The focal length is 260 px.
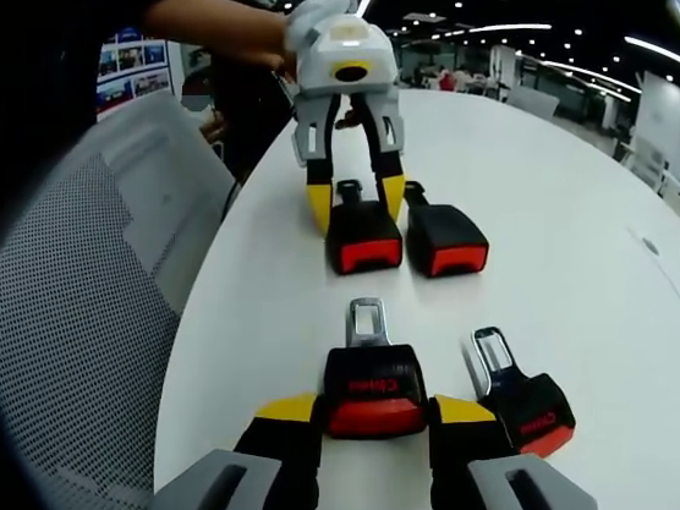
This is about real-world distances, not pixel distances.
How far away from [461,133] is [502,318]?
0.492 meters

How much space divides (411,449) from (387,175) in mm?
209

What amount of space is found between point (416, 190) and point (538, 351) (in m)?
0.209

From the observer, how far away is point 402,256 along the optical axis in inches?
8.34

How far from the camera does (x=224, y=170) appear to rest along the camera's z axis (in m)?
0.340

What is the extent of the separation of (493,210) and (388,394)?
0.804 ft

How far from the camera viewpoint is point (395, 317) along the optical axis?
0.169 meters

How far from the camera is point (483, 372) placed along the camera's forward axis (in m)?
0.128

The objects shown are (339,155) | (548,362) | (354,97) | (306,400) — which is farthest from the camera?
(339,155)

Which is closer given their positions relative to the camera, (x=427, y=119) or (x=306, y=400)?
(x=306, y=400)

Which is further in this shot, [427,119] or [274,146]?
[427,119]

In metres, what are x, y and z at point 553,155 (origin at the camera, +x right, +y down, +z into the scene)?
(0.491, -0.248, 0.423)

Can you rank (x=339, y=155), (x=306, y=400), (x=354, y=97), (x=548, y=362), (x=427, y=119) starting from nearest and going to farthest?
(x=306, y=400), (x=548, y=362), (x=354, y=97), (x=339, y=155), (x=427, y=119)

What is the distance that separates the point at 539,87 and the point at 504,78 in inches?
33.57

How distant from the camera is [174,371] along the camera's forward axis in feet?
0.488

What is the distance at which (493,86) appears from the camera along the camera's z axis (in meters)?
3.805

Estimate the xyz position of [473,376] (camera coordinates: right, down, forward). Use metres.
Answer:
(0.079, 0.073, 0.128)

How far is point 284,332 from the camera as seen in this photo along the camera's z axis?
0.169m

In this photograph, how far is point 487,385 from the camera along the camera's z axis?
0.108 m

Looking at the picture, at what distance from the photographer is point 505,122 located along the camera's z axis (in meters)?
0.651

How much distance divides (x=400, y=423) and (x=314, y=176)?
0.195 m

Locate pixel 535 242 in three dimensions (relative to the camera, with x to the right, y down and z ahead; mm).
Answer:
(197, -16, 209)

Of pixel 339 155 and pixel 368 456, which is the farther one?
pixel 339 155
